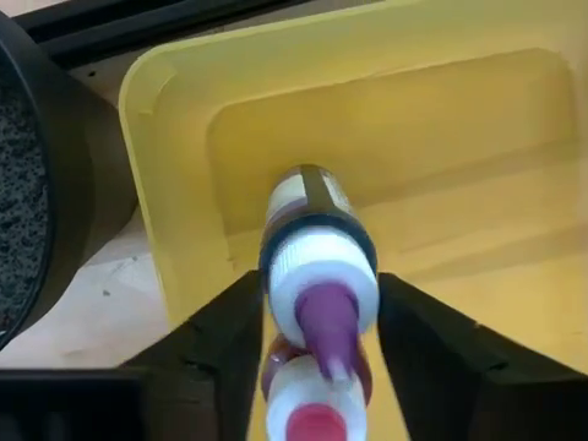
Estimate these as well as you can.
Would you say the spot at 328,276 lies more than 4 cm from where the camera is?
yes
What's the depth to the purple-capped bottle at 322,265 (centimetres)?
9.1 cm
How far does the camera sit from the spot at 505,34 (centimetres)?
17.1 cm
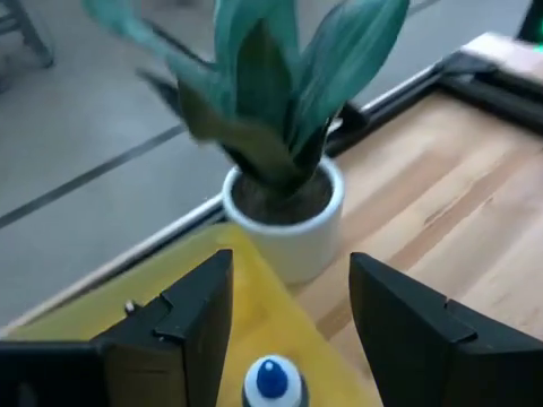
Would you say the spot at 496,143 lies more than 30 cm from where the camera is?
yes
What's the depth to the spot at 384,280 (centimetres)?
8.6 cm
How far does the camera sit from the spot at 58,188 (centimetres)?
150.9 cm
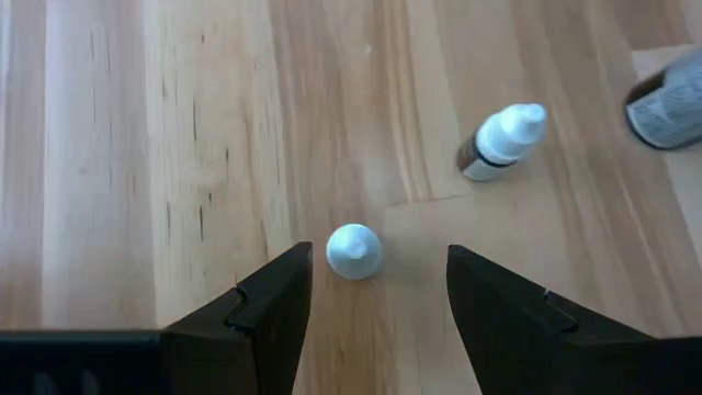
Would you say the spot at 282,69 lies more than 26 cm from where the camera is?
no
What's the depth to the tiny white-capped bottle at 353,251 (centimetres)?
10.0 cm
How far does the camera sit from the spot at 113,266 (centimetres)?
14.0 cm
